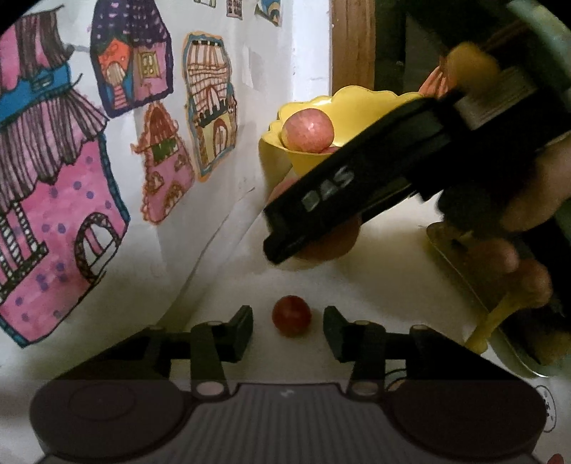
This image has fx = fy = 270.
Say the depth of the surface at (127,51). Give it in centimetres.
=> 7.6 centimetres
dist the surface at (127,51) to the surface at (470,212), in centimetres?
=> 17.8 centimetres
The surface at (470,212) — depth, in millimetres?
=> 108 millimetres
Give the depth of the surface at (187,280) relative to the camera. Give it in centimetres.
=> 16.1 centimetres
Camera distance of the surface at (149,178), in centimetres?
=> 11.0 centimetres
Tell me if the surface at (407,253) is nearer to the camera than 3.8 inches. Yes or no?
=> no
